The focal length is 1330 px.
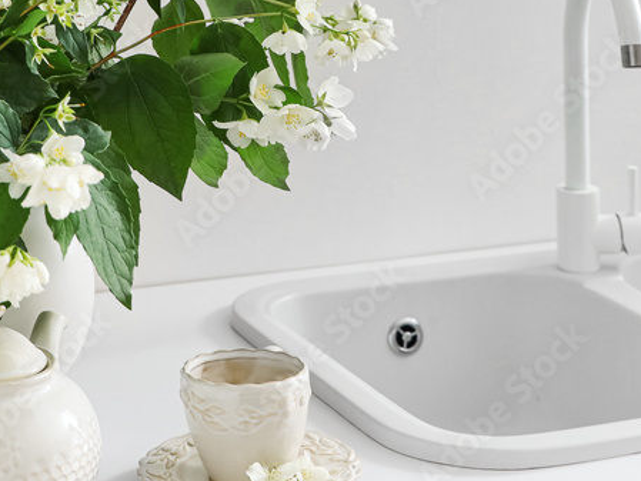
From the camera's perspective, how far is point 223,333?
1.36 metres

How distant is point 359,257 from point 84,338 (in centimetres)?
44

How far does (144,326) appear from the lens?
1.38m

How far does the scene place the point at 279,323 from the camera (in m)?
1.36

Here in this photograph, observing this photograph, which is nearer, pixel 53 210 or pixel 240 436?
pixel 53 210

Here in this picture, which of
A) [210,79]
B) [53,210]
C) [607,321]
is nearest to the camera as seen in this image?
[53,210]

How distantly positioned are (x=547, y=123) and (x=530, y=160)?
2.0 inches

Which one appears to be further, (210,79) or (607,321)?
(607,321)

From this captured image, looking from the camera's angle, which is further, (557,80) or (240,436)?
(557,80)

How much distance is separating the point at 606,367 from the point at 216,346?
1.33 ft

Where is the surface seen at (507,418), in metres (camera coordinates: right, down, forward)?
(0.21, 0.20, 1.50)

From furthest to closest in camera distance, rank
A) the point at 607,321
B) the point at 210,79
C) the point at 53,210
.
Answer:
the point at 607,321 > the point at 210,79 > the point at 53,210

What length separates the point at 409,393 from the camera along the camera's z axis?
4.85 ft

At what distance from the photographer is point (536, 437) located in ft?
3.34

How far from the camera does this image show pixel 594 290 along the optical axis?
55.5 inches

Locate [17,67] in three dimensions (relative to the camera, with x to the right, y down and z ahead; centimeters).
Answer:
(-18, -10, 79)

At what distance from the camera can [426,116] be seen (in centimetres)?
155

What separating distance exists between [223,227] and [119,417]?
16.4 inches

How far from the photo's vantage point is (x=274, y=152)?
3.15 feet

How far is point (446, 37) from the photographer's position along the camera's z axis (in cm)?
154

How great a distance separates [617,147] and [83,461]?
0.95 m

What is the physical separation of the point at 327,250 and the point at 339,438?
0.51 m

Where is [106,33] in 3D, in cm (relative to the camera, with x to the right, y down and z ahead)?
(-15, -14, 92)
